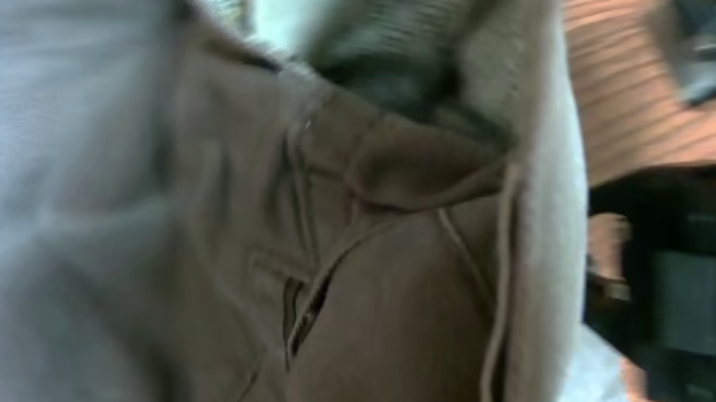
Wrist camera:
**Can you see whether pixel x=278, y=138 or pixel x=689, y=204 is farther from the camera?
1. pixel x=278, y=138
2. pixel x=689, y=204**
1. pixel x=278, y=138

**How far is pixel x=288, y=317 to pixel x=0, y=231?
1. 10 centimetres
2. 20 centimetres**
1. 10 centimetres

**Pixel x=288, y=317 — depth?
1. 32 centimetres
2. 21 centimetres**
2. 21 centimetres

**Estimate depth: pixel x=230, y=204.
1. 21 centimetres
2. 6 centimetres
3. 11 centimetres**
1. 21 centimetres

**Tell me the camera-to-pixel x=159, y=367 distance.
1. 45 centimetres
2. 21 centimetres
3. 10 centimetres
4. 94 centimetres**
2. 21 centimetres

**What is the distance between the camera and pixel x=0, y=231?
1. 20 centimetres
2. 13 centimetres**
1. 20 centimetres

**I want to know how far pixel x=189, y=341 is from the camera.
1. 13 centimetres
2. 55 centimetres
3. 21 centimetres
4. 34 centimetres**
3. 21 centimetres

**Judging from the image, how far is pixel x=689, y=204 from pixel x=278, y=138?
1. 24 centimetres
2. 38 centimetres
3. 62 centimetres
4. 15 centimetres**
4. 15 centimetres

